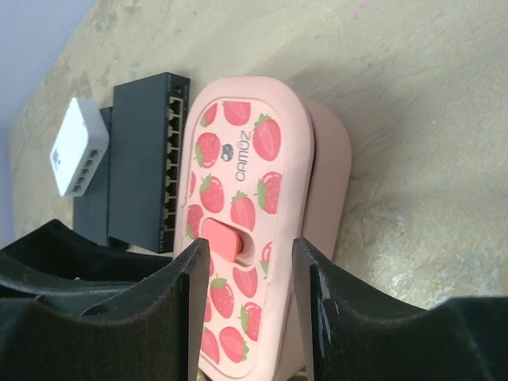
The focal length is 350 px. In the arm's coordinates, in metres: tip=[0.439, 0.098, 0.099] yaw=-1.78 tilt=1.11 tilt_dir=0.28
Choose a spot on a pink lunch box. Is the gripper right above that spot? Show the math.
Pink lunch box: pixel (262, 198)
Where the gripper would land: (347, 248)
Gap right in the picture: about -0.018 m
Gap up in the picture: about 0.028 m
Picture right, in the arm's axes = (cos(yaw), sin(yaw)) = (cos(-1.78), sin(-1.78)) = (-0.208, -0.978)
Picture up, in the arm's axes = (-sin(yaw), cos(yaw)) = (0.978, -0.208)
Move = gap right * picture right + gap up * picture up = -0.018 * (-0.208, -0.978) + 0.028 * (0.978, -0.208) = (0.031, 0.012) m
New position = tip + move = (0.439, 0.098) + (0.031, 0.012) = (0.470, 0.110) m
Distance to move = sqrt(0.031^2 + 0.012^2) = 0.033 m
Lined up (within 0.02 m)? 0.033 >= 0.02, so no
